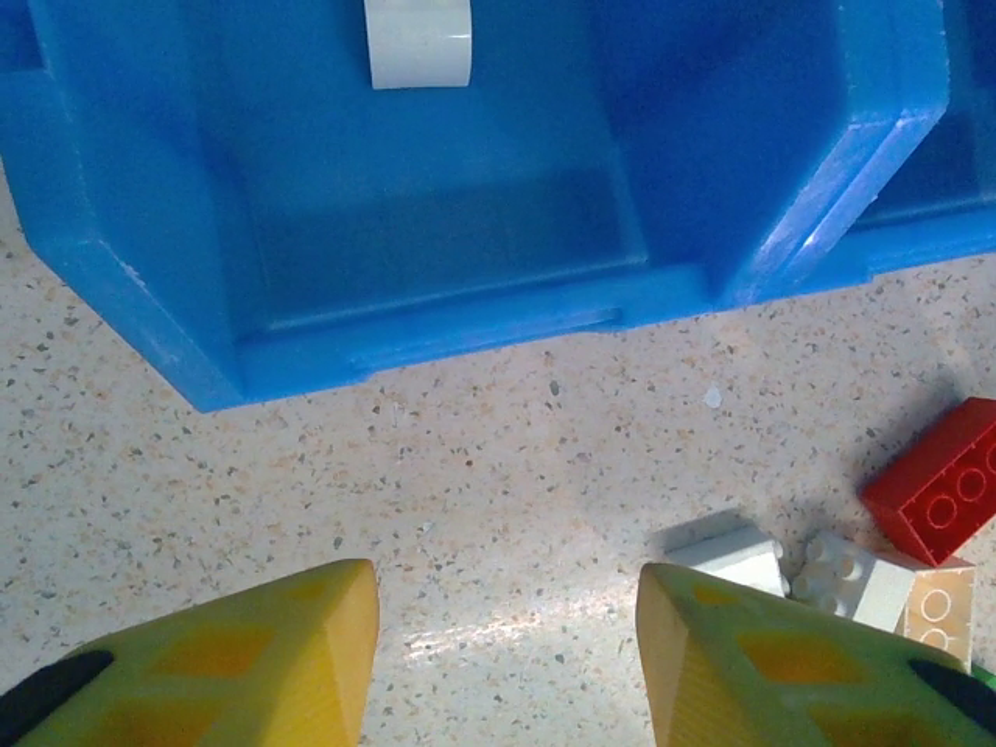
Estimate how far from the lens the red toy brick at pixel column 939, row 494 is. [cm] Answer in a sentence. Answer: The camera sees the red toy brick at pixel column 939, row 494 at a depth of 23.0 cm.
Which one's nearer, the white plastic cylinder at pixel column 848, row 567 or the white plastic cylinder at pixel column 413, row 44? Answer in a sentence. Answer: Of the white plastic cylinder at pixel column 848, row 567 and the white plastic cylinder at pixel column 413, row 44, the lower depth value goes to the white plastic cylinder at pixel column 413, row 44.
